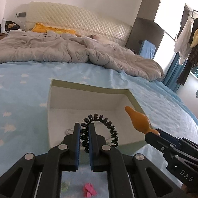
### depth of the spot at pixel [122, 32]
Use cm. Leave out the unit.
160.6

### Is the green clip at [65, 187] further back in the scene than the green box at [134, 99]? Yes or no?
No

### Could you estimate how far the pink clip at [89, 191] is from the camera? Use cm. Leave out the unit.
16.4

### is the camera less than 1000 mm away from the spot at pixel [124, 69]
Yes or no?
Yes

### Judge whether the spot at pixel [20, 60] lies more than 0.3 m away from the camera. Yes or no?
Yes

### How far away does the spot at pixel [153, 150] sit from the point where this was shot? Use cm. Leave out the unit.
32.4

